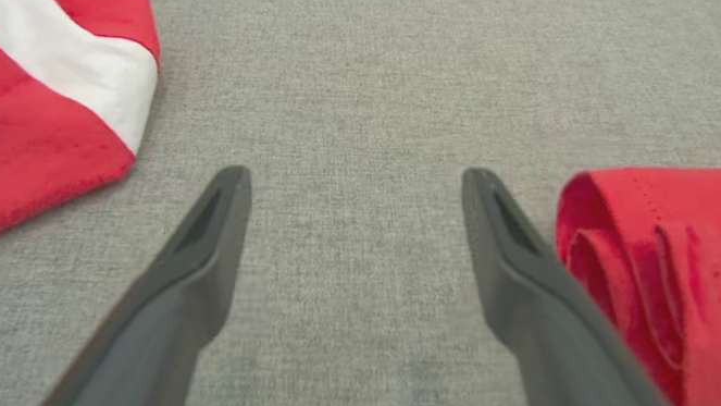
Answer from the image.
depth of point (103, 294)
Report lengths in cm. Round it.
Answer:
15 centimeters
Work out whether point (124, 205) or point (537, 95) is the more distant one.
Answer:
Point (537, 95)
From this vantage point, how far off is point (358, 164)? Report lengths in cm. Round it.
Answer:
19 centimeters
